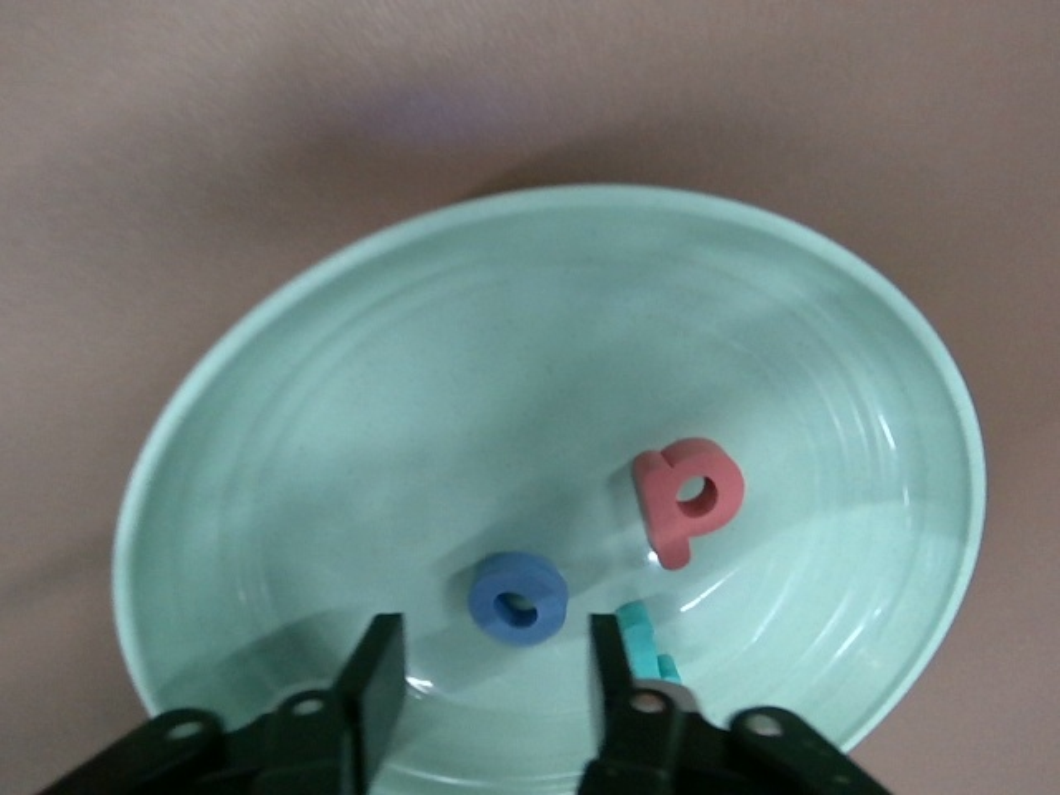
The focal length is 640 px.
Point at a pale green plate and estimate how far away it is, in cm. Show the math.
Location: (443, 401)
Endpoints: (125, 505), (982, 474)
Size in pixels = sqrt((982 - 125)^2 + (505 - 474)^2) = 858 px
Real size: about 18.1 cm
Distance = focal length * real size / size in pixels = 640 * 18.1 / 858 = 13.5 cm
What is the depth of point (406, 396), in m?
0.143
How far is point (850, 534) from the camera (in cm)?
16.8
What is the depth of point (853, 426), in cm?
15.3
